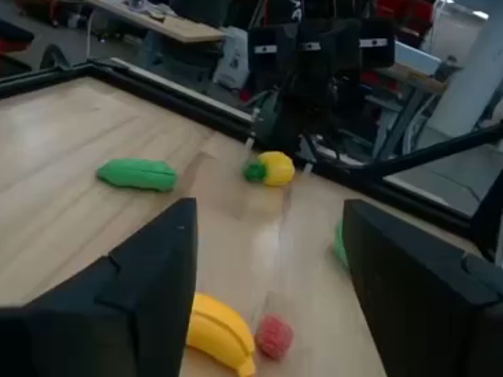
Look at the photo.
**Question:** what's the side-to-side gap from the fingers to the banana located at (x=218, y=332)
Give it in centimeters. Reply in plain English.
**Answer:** Lining my fingers up with the banana located at (x=218, y=332) takes a sideways move of 2.0 centimeters to the left.

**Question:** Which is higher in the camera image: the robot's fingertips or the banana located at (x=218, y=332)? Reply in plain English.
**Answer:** The robot's fingertips are higher in the camera image.

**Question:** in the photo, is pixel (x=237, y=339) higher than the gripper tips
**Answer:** No.

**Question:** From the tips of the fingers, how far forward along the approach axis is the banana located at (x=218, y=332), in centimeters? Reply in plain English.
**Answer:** Projected onto the approach axis, the distance from the fingertips to the banana located at (x=218, y=332) comes to 14.7 centimeters.

